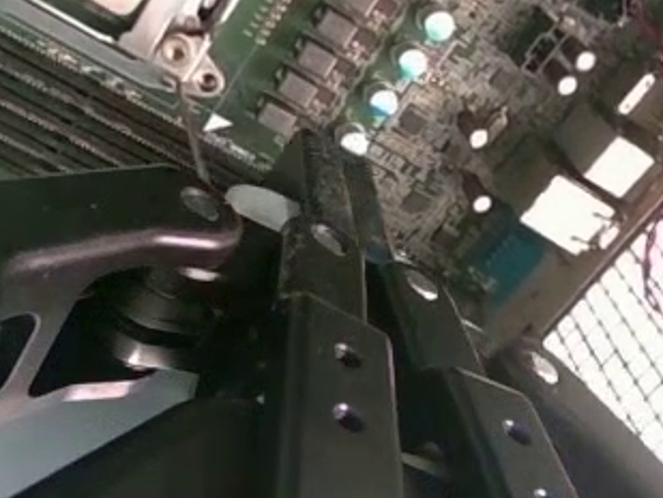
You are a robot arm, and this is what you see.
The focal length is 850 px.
1. So how far away from us is the spot at pixel (513, 187) in this picture in cm? No need to be exact.
26 cm
2. Estimate the distance between the camera and the spot at pixel (644, 99). (in cm) No need to be exact.
25 cm
3. Please give distance of the spot at pixel (513, 187) from the spot at pixel (170, 215). (in cm) No need to be exact.
17 cm
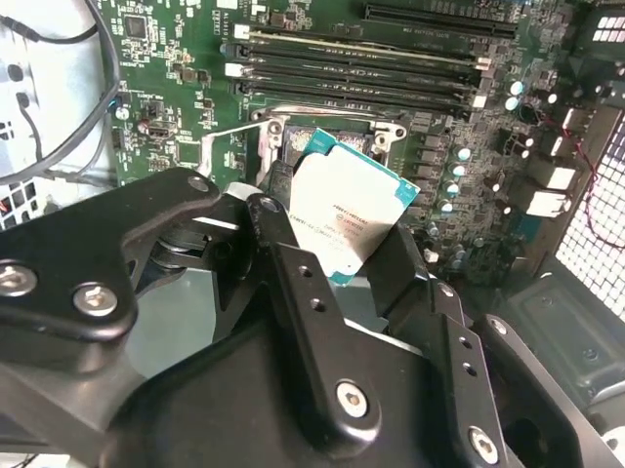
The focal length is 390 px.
4. So how far away from us is the spot at pixel (335, 327) in this picture in cm? No need to be exact.
8 cm
5. Estimate the distance between the camera and the spot at pixel (134, 306). (in cm) No need to be exact.
6 cm
6. Please give distance of the spot at pixel (335, 327) from the spot at pixel (270, 182). (in cm) No need to be exact.
7 cm
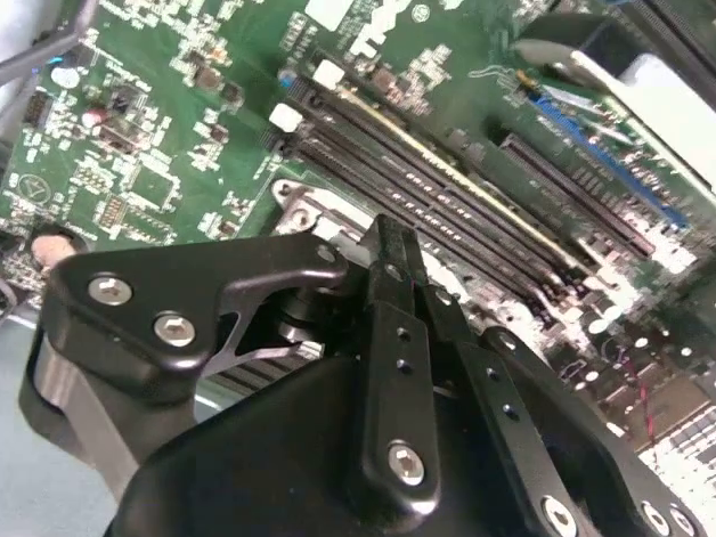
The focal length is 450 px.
7. So how far away from us is the spot at pixel (425, 490) in this picture in cm? No need to be exact.
6 cm
8. Estimate the distance between the camera and the spot at pixel (254, 340). (in cm) No need to be exact.
10 cm
9. Please give distance of the spot at pixel (445, 324) from the spot at pixel (506, 491). (in cm) No need to be exact.
5 cm
